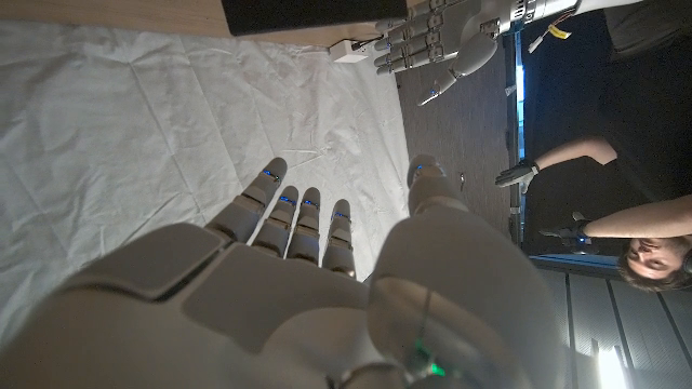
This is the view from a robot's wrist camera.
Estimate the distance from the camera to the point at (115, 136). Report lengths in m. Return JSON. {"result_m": 0.43}
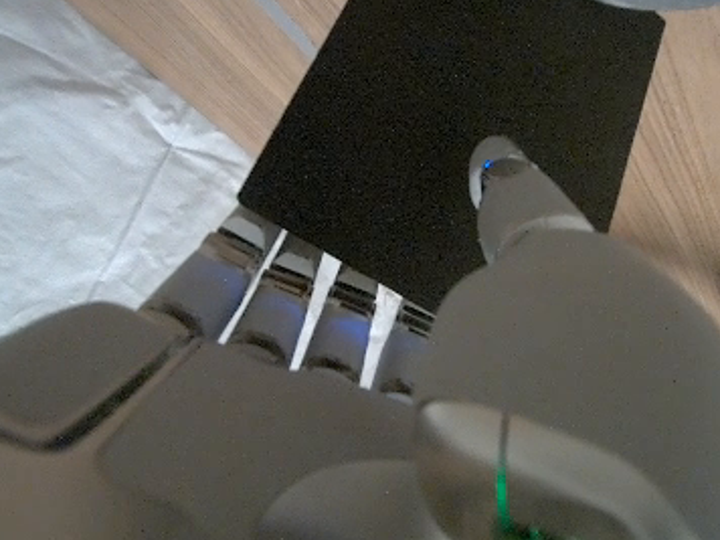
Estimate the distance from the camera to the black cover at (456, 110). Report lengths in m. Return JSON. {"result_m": 0.16}
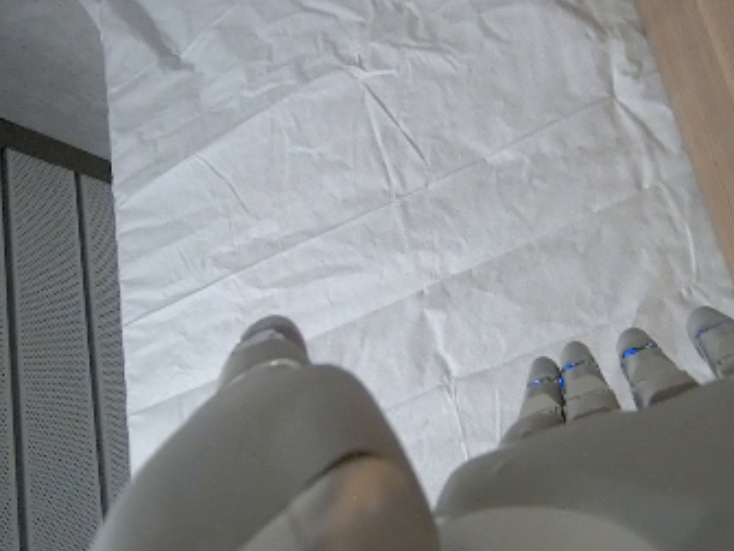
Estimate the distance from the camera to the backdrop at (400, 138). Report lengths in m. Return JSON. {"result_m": 0.65}
